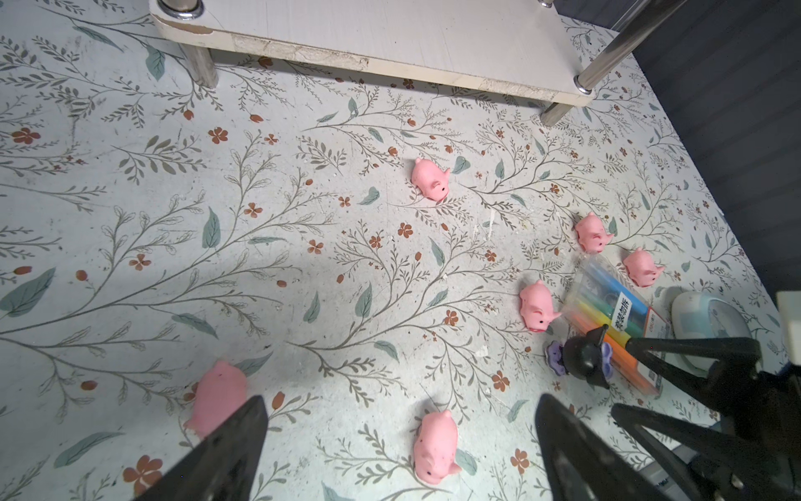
> The pig at (435, 446): still ahead of the fingertips after they advance 4 centimetres in the direction they face?
yes
> lateral/vertical alignment correction for the pig at (435, 446)
Give it in centimeters.
right 2.8 centimetres, down 13.3 centimetres
